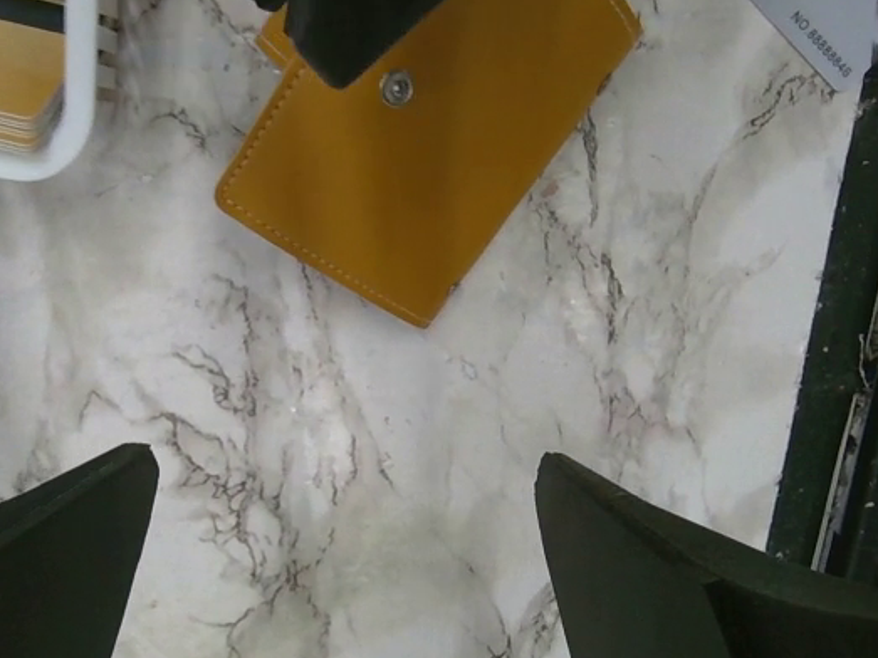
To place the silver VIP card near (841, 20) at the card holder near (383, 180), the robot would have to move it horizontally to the left in the image.
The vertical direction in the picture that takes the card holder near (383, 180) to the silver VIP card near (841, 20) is up.
